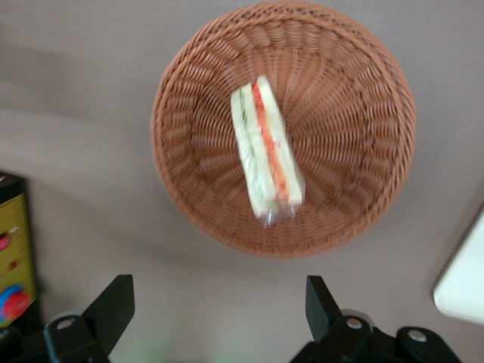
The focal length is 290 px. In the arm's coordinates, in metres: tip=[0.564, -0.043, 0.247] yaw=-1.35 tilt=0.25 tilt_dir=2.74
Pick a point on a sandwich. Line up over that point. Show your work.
Sandwich: at (265, 147)
Where the gripper would land: (250, 190)
Offset right in the picture ≈ 0.011 m
Offset up in the picture ≈ 0.036 m
Picture right, in the arm's axes = (cos(yaw), sin(yaw)) = (cos(-1.35), sin(-1.35)) = (0.219, -0.976)
Picture up, in the arm's axes = (-sin(yaw), cos(yaw)) = (0.976, 0.219)
Move = offset right · picture right + offset up · picture up = 0.011 · (0.219, -0.976) + 0.036 · (0.976, 0.219) = (0.038, -0.003) m
New position = tip + move = (0.564, -0.043) + (0.038, -0.003) = (0.602, -0.046) m
Distance to move = √(0.038² + (-0.003)²) = 0.038 m
Lined up before the move (within 0.02 m)? 0.038 ≥ 0.02, so no
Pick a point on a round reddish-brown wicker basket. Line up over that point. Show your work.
Round reddish-brown wicker basket: at (174, 136)
Where the gripper would land: (250, 190)
Offset right in the picture ≈ -0.105 m
Offset up in the picture ≈ 0.033 m
Picture right, in the arm's axes = (cos(yaw), sin(yaw)) = (cos(-1.35), sin(-1.35)) = (0.219, -0.976)
Picture up, in the arm's axes = (-sin(yaw), cos(yaw)) = (0.976, 0.219)
Move = offset right · picture right + offset up · picture up = -0.105 · (0.219, -0.976) + 0.033 · (0.976, 0.219) = (0.009, 0.110) m
New position = tip + move = (0.564, -0.043) + (0.009, 0.110) = (0.573, 0.067) m
Distance to move = √(0.009² + 0.110²) = 0.110 m
Lined up before the move (within 0.02 m)? 0.110 ≥ 0.02, so no
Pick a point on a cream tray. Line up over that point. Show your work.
Cream tray: at (465, 280)
Where the gripper would land: (250, 190)
Offset right in the picture ≈ 0.296 m
Offset up in the picture ≈ -0.172 m
Picture right, in the arm's axes = (cos(yaw), sin(yaw)) = (cos(-1.35), sin(-1.35)) = (0.219, -0.976)
Picture up, in the arm's axes = (-sin(yaw), cos(yaw)) = (0.976, 0.219)
Move = offset right · picture right + offset up · picture up = 0.296 · (0.219, -0.976) + (-0.172) · (0.976, 0.219) = (-0.103, -0.327) m
New position = tip + move = (0.564, -0.043) + (-0.103, -0.327) = (0.461, -0.370) m
Distance to move = √((-0.103)² + (-0.327)²) = 0.343 m
Lined up before the move (within 0.02 m)? 0.343 ≥ 0.02, so no
